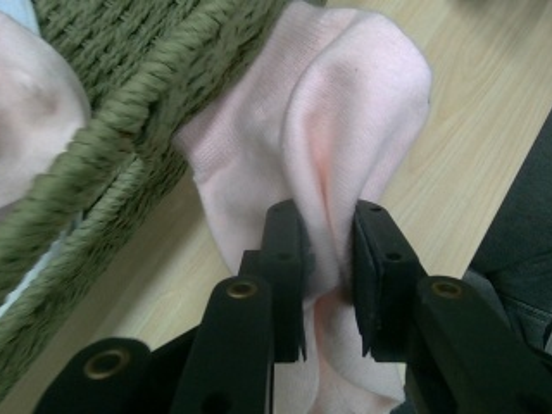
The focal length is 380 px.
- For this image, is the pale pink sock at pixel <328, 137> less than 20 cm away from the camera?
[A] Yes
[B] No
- [A] Yes
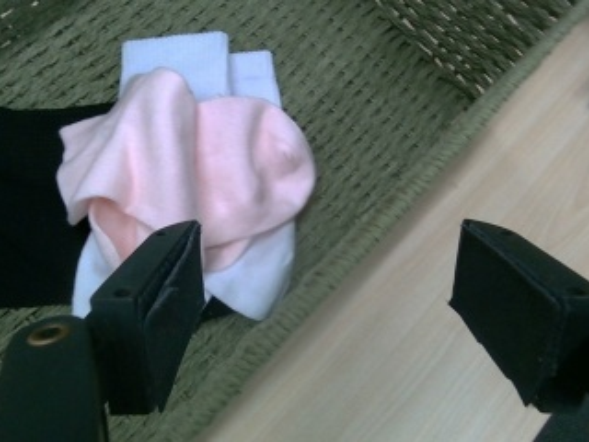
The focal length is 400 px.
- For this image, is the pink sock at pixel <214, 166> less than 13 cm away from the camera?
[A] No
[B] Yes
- [A] No
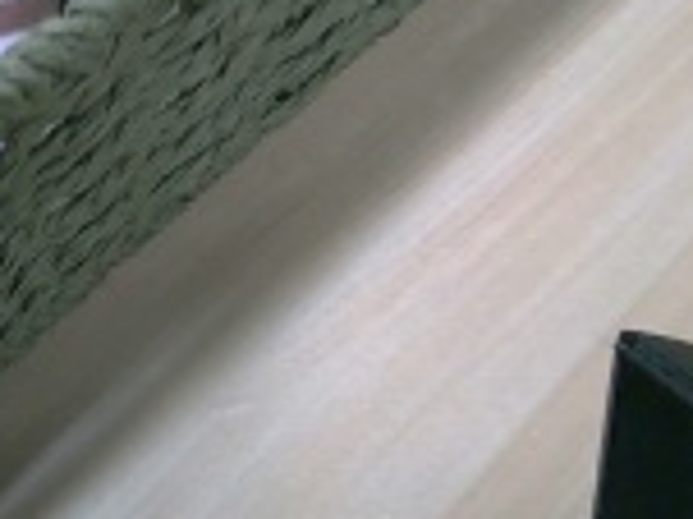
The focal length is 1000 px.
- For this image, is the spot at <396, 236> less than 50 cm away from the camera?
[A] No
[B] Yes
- [B] Yes
